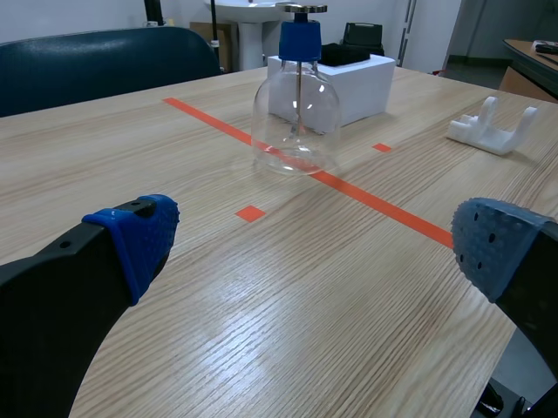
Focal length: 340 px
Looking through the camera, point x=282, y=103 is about thirty-three centimetres away.
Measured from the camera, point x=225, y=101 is fifty-five centimetres away.
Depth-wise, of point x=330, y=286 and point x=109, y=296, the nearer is point x=109, y=296.
